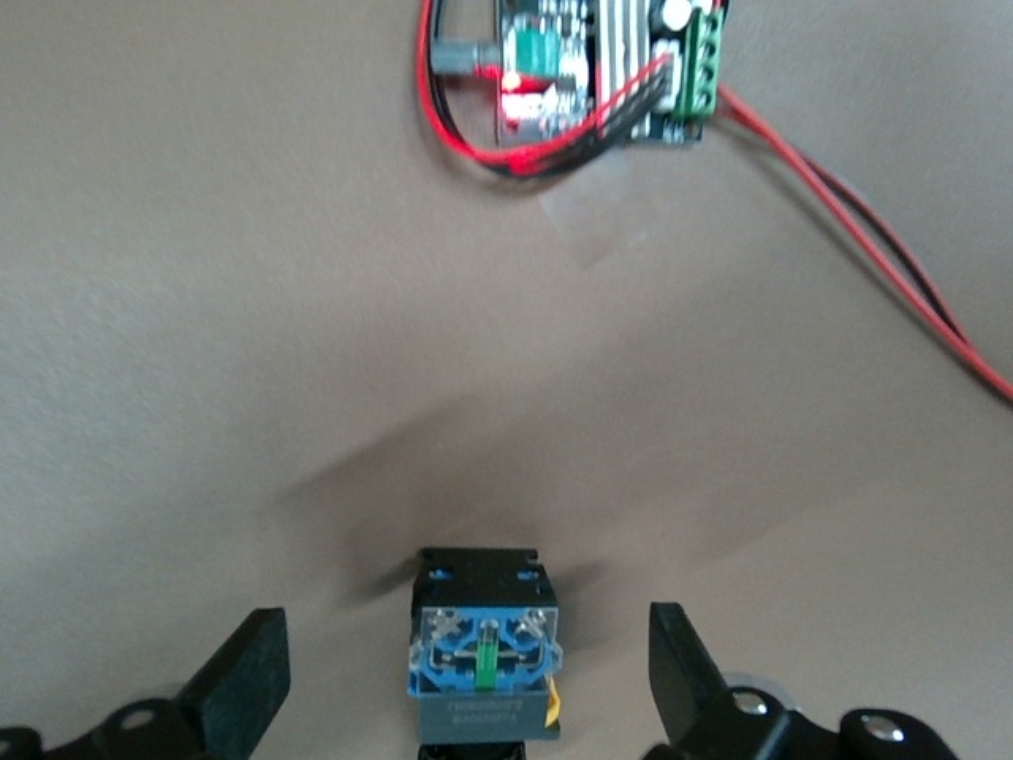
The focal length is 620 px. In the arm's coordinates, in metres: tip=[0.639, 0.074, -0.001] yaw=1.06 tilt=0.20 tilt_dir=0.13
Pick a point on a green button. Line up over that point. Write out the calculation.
Green button: pixel (483, 664)
Going straight down, the gripper lands at: (473, 618)
Offset right in the image ≈ 0.001 m
Offset up in the image ≈ 0.000 m
Image right, in the arm's axes = (cos(yaw), sin(yaw)) = (cos(1.06), sin(1.06)) = (0.489, 0.872)
Image up, in the arm's axes = (-sin(yaw), cos(yaw)) = (-0.872, 0.489)
Move = offset right * image right + offset up * image up = 0.001 * (0.489, 0.872) + 0.000 * (-0.872, 0.489) = (0.000, 0.001) m
Goal = tip + move = (0.639, 0.074) + (0.000, 0.001) = (0.639, 0.075) m
Length of the move = sqrt(0.000^2 + 0.001^2) = 0.001 m
Lined up before moving (within 0.02 m)? 0.001 < 0.02, so yes
